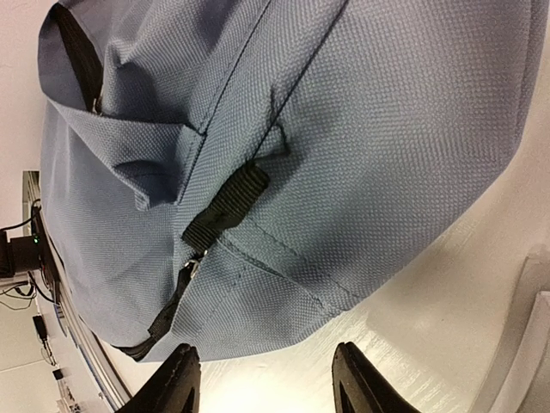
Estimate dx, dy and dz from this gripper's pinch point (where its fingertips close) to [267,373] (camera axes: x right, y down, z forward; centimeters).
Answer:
(-0.3, 3.5, 4.4)

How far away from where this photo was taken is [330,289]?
9.3cm

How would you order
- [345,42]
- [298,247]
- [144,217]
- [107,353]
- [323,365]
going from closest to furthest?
[345,42] → [298,247] → [323,365] → [144,217] → [107,353]

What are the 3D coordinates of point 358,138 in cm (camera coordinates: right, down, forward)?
(2.4, -1.9, 7.7)

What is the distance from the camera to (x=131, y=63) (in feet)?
0.319

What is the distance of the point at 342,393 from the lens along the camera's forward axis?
81 mm

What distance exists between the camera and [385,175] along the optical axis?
0.251 feet

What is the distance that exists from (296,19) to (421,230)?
0.227 ft

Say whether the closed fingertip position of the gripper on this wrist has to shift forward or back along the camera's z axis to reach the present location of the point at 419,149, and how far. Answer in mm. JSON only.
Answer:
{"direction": "back", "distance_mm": 23}

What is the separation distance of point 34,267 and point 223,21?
1.762 ft

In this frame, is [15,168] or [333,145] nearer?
[333,145]

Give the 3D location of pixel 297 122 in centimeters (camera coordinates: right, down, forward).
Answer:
(0.8, -2.4, 8.1)

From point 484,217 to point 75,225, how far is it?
0.212m

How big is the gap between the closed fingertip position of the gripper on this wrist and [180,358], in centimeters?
3.3

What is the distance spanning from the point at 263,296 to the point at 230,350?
38mm

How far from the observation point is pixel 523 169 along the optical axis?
68 mm

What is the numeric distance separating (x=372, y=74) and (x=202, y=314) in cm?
10.2

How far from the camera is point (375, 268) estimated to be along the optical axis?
87 millimetres

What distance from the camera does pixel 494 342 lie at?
0.243 feet

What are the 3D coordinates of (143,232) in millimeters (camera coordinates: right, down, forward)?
(-64, 13, 141)

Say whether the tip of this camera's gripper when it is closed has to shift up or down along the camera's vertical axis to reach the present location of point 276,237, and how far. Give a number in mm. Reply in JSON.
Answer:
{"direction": "up", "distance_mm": 42}

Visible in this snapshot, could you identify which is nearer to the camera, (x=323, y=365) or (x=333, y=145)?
(x=333, y=145)

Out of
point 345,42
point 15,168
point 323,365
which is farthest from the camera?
point 15,168

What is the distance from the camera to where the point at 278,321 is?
0.341 ft

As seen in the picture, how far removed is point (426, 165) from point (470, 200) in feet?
0.057

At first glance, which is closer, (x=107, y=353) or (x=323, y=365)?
(x=323, y=365)

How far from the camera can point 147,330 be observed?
145mm
